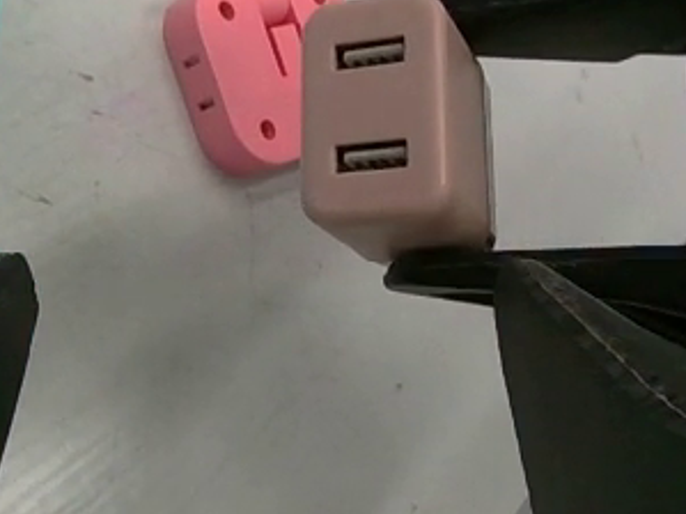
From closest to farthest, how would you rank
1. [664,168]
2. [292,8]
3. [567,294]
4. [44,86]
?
[567,294] < [44,86] < [292,8] < [664,168]

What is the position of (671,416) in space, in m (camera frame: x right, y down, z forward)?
(0.030, 0.014, 0.085)

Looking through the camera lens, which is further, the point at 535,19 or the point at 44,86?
the point at 44,86

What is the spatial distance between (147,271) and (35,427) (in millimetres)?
50

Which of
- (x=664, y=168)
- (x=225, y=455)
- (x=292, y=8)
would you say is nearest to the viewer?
(x=225, y=455)

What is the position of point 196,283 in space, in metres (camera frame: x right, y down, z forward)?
(-0.040, 0.007, 0.247)

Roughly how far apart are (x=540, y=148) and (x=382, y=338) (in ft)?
0.44

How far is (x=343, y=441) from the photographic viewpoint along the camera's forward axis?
0.906ft

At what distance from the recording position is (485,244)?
167 mm

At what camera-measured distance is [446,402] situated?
31.3 centimetres

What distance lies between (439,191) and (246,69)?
12.4 centimetres

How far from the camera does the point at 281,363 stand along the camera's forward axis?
0.865ft

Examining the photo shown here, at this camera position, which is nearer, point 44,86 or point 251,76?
point 44,86

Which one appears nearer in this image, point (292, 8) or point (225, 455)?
point (225, 455)

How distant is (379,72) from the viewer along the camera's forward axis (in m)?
0.15

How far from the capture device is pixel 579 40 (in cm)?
17.6

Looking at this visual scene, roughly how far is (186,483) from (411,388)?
0.304 ft

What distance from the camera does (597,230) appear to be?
15.99 inches

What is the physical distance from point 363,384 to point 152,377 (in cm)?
7.8

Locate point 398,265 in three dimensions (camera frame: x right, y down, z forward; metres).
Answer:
(0.010, 0.001, 0.167)

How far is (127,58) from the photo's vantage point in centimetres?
24.2

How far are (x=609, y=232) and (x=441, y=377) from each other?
5.56 inches

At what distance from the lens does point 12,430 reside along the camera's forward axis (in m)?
0.20
